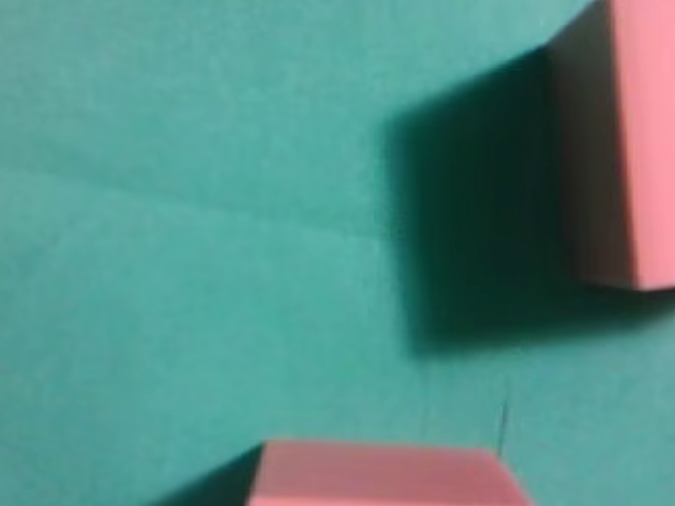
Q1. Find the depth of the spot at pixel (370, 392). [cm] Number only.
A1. 13

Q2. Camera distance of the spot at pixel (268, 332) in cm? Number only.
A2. 13

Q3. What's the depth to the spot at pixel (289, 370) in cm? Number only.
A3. 13

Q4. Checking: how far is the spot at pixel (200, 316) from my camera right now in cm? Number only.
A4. 13

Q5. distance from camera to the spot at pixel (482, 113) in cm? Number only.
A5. 13

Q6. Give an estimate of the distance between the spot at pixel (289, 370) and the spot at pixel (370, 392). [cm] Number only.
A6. 1

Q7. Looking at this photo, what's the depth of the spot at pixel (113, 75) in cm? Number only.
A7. 13

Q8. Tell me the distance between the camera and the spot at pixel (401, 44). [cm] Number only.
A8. 13

